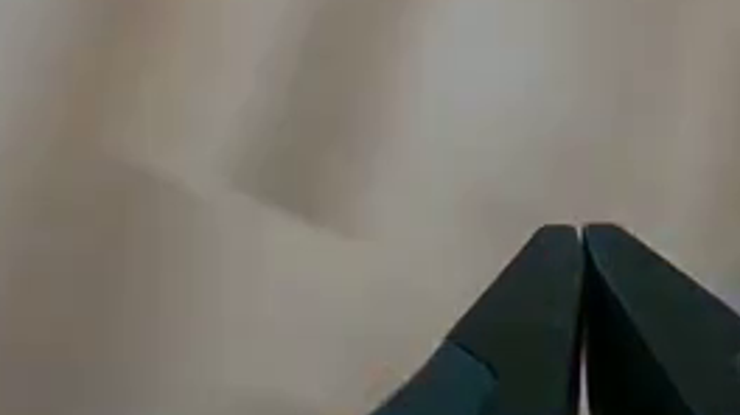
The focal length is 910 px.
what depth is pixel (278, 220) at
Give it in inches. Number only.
8.1
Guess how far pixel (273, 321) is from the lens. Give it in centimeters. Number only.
20.3
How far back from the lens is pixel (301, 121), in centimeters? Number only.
21.0
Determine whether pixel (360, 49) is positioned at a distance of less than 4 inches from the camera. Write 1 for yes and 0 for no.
0
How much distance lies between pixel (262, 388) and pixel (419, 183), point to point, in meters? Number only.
0.055
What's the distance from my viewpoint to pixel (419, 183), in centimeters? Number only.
20.8
